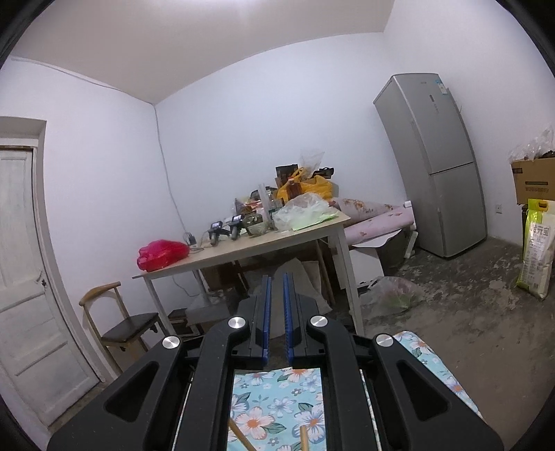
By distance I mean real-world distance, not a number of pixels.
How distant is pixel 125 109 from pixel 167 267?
6.750ft

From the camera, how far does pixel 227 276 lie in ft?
6.035

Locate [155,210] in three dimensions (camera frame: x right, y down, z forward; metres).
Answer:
(-1.254, -0.197, 2.012)

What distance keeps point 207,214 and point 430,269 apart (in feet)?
7.418

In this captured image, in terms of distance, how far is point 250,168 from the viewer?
213.4 centimetres

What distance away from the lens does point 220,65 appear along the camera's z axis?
2.012 metres

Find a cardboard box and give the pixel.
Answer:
(532, 181)

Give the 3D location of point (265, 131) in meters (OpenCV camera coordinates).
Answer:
(-0.092, -1.014, 2.057)

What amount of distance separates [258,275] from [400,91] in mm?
1855

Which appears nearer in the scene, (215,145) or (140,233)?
(140,233)

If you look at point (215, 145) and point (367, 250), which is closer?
point (367, 250)

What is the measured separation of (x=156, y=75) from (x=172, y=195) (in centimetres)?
154.9

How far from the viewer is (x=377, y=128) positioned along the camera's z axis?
1.848 meters

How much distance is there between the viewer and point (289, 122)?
78.83 inches

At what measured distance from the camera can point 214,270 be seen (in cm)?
173.5

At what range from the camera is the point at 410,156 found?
5.073 feet

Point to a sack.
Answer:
(536, 249)

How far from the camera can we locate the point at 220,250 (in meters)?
1.071

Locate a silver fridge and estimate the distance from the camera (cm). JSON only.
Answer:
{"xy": [433, 167], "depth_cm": 128.4}

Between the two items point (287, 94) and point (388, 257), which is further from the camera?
point (287, 94)
